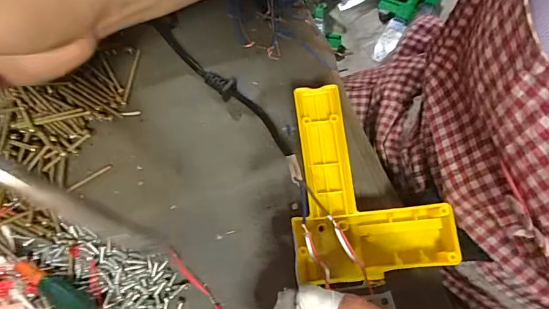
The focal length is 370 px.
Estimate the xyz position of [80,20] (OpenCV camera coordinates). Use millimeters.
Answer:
(-90, -62, 171)

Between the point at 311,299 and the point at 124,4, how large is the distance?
6.95 inches

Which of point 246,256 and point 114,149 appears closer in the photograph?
point 246,256

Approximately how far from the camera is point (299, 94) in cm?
28.2

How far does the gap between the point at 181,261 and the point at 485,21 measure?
0.259 metres

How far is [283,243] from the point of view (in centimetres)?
28.4

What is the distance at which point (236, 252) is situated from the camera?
0.929 feet

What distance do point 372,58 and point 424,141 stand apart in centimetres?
92.4

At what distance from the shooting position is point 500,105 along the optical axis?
20.4cm

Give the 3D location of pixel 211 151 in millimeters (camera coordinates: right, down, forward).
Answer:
(-54, -2, 312)

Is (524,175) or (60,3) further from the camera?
(524,175)

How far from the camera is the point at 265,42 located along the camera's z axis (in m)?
0.341

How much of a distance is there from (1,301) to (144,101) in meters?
0.185

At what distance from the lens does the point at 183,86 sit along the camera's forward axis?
1.077 feet

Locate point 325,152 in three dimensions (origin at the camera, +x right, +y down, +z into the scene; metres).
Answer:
(0.040, -0.002, 0.284)

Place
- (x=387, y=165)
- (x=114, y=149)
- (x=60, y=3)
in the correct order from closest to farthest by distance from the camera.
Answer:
1. (x=60, y=3)
2. (x=114, y=149)
3. (x=387, y=165)

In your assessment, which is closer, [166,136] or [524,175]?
[524,175]

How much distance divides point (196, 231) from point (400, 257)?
159 millimetres

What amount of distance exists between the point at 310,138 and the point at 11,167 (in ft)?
0.624

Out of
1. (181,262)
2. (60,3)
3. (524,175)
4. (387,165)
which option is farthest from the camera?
(387,165)

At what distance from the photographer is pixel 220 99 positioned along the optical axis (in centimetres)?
32.2

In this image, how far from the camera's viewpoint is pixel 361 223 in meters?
0.278

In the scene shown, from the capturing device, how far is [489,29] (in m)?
0.203
